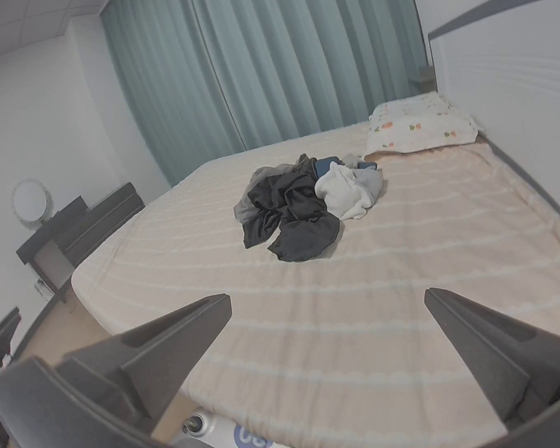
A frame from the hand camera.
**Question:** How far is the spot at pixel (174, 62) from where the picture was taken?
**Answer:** 1.706 metres.

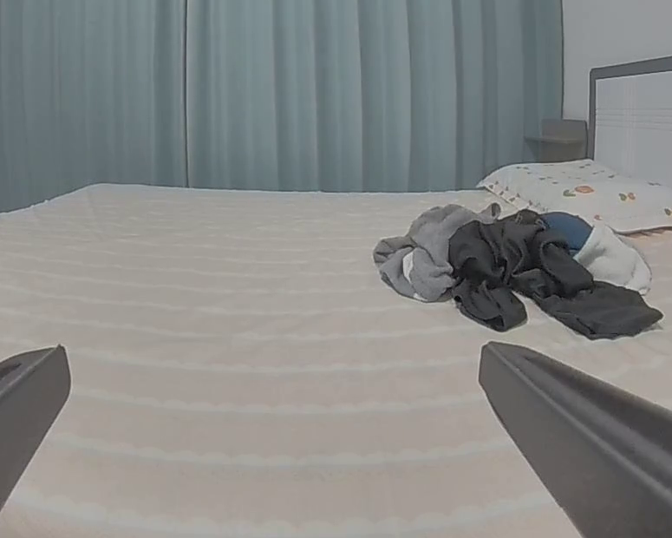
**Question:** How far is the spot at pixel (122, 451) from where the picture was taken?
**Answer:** 0.385 metres.

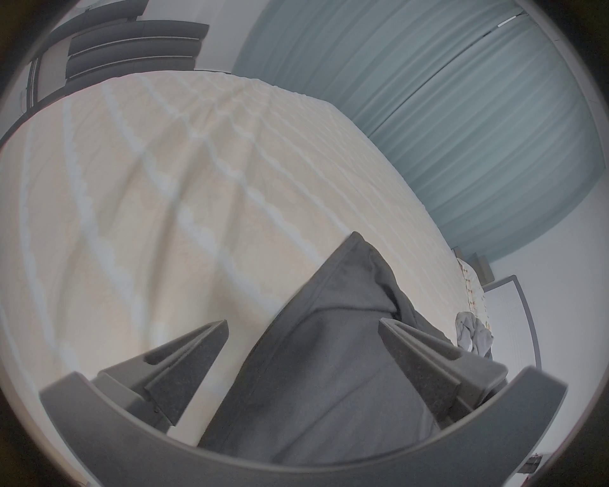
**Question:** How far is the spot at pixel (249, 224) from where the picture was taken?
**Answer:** 0.152 metres.

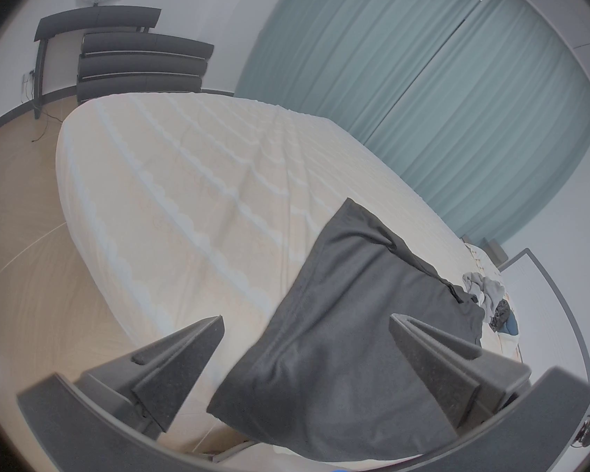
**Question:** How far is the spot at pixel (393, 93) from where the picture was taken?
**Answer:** 1.082 metres.

